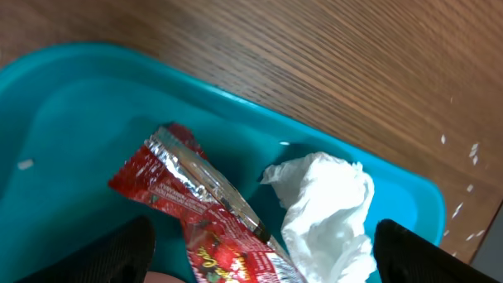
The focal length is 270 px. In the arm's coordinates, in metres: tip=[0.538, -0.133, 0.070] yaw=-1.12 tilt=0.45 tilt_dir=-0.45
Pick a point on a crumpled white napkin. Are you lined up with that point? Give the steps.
Crumpled white napkin: pixel (326, 204)
Going straight down, the gripper lands at: (237, 193)
Offset right in the image ≈ 0.055 m
Offset up in the image ≈ -0.018 m
Image right, in the arm's axes = (cos(yaw), sin(yaw)) = (cos(-1.12), sin(-1.12)) = (0.436, -0.900)
Image up, in the arm's axes = (-sin(yaw), cos(yaw)) = (0.900, 0.436)
Move = offset right · image right + offset up · image up = 0.055 · (0.436, -0.900) + (-0.018) · (0.900, 0.436) = (0.008, -0.057) m
Goal = tip + move = (0.538, -0.133) + (0.008, -0.057) = (0.546, -0.190) m
Length of the move = √(0.008² + (-0.057)²) = 0.058 m
Lined up (within 0.02 m)? 0.058 ≥ 0.02, so no
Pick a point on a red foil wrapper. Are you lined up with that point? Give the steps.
Red foil wrapper: pixel (194, 195)
Going straight down, the gripper lands at: (237, 193)
Offset right in the image ≈ -0.020 m
Offset up in the image ≈ 0.003 m
Image right, in the arm's axes = (cos(yaw), sin(yaw)) = (cos(-1.12), sin(-1.12)) = (0.436, -0.900)
Image up, in the arm's axes = (-sin(yaw), cos(yaw)) = (0.900, 0.436)
Move = offset right · image right + offset up · image up = -0.020 · (0.436, -0.900) + 0.003 · (0.900, 0.436) = (-0.006, 0.019) m
Goal = tip + move = (0.538, -0.133) + (-0.006, 0.019) = (0.532, -0.114) m
Length of the move = √((-0.006)² + 0.019²) = 0.01992 m
Lined up (within 0.02 m)? 0.01992 < 0.02, so yes
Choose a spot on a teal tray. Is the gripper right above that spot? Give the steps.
Teal tray: pixel (74, 109)
Going straight down, the gripper lands at: (237, 193)
Offset right in the image ≈ -0.072 m
Offset up in the image ≈ 0.038 m
Image right, in the arm's axes = (cos(yaw), sin(yaw)) = (cos(-1.12), sin(-1.12)) = (0.436, -0.900)
Image up, in the arm's axes = (-sin(yaw), cos(yaw)) = (0.900, 0.436)
Move = offset right · image right + offset up · image up = -0.072 · (0.436, -0.900) + 0.038 · (0.900, 0.436) = (0.003, 0.081) m
Goal = tip + move = (0.538, -0.133) + (0.003, 0.081) = (0.541, -0.052) m
Length of the move = √(0.003² + 0.081²) = 0.081 m
Lined up (within 0.02 m)? 0.081 ≥ 0.02, so no
